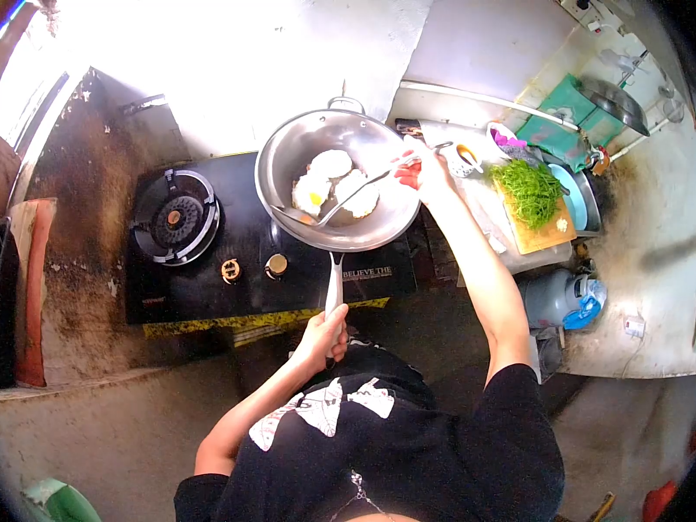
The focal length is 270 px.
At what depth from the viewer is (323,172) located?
2.029ft

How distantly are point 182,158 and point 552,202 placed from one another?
3.939 feet

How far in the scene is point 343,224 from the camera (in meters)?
0.605

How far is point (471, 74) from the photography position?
0.572 metres

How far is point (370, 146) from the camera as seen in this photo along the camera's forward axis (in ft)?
1.814

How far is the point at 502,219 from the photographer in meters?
0.699

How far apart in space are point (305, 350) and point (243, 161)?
1.994ft

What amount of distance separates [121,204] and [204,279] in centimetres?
36.5

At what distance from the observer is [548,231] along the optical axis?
70.5 centimetres

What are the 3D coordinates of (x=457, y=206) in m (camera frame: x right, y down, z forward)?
(0.152, -0.075, 0.344)

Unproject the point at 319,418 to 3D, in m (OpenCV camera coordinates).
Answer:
(-0.025, 0.150, 0.222)

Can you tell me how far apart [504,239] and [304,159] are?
23.32 inches

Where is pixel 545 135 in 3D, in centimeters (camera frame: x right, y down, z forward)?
(79.9, -50.5, 76.5)

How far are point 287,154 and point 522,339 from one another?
1.730 ft

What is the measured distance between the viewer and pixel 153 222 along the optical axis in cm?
53.9

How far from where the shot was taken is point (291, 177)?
1.880 ft

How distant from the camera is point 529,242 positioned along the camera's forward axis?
0.685 meters
